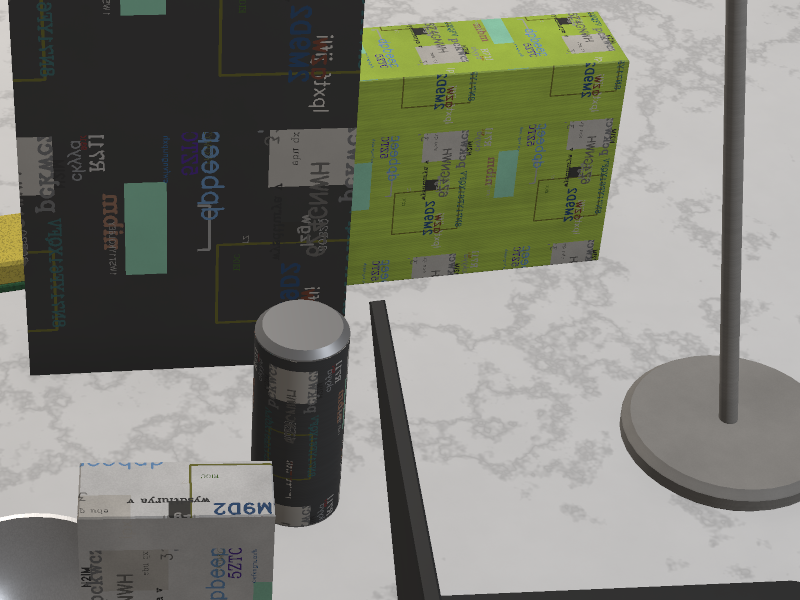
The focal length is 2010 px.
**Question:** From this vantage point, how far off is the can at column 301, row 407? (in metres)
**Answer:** 1.12

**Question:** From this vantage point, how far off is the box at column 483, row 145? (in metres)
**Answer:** 1.32

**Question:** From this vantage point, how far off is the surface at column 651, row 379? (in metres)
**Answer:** 1.28

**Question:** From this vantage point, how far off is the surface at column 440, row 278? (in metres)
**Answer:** 1.38

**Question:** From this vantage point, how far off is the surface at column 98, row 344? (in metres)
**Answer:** 1.26

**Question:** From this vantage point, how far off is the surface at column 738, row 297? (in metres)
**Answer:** 1.21

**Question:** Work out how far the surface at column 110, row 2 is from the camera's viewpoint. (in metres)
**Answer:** 1.11

